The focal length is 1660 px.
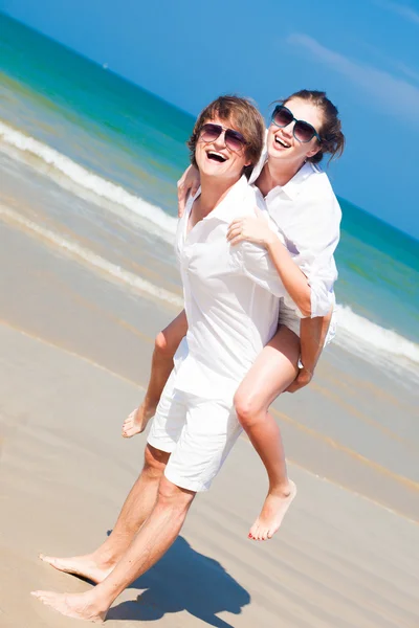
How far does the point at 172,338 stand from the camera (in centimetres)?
798

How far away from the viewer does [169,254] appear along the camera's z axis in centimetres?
2455

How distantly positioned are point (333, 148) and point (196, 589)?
2647 millimetres

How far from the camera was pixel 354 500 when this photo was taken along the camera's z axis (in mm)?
12828

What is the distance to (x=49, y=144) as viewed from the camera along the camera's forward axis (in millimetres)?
36437

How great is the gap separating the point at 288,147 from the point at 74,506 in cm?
277

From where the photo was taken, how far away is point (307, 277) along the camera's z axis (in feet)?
21.4

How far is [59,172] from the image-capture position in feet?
99.8

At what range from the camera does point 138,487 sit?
771cm

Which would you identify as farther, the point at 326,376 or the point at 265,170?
the point at 326,376

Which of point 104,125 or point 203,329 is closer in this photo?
point 203,329

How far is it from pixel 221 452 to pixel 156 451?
0.62 m

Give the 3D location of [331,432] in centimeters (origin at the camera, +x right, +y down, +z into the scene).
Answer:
(113, 110, 1538)

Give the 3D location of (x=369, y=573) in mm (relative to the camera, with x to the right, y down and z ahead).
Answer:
(1027, 1667, 10648)

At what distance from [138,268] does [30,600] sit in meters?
14.5

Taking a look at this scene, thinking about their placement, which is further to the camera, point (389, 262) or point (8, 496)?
point (389, 262)

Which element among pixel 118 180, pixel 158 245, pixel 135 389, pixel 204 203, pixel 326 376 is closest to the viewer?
pixel 204 203

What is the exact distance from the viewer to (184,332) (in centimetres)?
791

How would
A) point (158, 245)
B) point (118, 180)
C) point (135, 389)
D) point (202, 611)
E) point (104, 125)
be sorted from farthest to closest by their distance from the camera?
1. point (104, 125)
2. point (118, 180)
3. point (158, 245)
4. point (135, 389)
5. point (202, 611)

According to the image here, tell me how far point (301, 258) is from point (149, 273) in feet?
47.3

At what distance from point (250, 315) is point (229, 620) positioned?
214 cm

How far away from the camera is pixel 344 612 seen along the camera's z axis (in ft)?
30.8

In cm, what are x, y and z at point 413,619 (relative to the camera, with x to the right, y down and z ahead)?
(123, 185, 1002)
